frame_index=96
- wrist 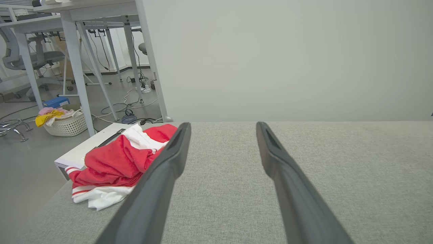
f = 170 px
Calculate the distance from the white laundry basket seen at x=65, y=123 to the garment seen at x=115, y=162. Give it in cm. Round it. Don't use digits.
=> one hundred nineteen centimetres
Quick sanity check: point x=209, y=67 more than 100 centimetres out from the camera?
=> no
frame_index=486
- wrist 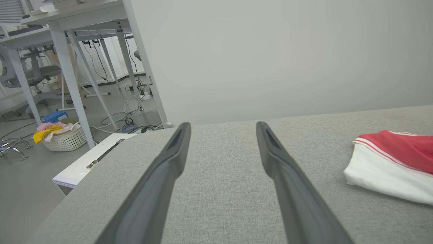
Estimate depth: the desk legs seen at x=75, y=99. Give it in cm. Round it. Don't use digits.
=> eighty-nine centimetres
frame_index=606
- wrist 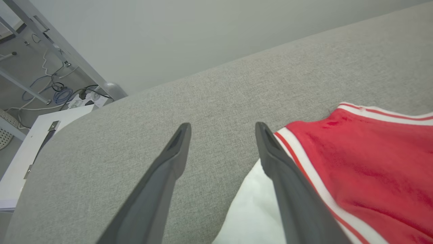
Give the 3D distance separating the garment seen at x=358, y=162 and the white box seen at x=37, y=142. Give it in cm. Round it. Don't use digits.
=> eighty-one centimetres
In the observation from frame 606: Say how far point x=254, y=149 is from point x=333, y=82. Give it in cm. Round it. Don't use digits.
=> thirteen centimetres
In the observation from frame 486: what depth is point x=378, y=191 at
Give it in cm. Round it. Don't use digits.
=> twenty-one centimetres
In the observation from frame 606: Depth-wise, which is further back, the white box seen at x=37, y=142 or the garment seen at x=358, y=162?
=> the white box
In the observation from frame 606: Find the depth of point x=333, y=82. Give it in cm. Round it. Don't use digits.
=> twenty centimetres
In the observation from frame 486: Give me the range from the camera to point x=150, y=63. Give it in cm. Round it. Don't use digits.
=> sixty-three centimetres
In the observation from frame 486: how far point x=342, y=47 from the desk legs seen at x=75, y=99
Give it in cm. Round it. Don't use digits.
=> one hundred twenty-five centimetres
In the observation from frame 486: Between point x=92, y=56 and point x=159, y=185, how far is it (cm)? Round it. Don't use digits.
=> three hundred thirty-three centimetres
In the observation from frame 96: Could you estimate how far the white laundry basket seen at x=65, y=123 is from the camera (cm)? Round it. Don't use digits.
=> one hundred nine centimetres
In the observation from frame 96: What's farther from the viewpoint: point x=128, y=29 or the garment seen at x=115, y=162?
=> point x=128, y=29
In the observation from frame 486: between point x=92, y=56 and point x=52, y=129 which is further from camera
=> point x=92, y=56
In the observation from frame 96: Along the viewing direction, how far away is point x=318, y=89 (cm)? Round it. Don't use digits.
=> sixty-three centimetres
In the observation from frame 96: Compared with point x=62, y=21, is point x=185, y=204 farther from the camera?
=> no
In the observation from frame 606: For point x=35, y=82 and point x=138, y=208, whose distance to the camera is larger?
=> point x=35, y=82
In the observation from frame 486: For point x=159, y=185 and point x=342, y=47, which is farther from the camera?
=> point x=342, y=47
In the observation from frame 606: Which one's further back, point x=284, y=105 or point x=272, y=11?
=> point x=272, y=11
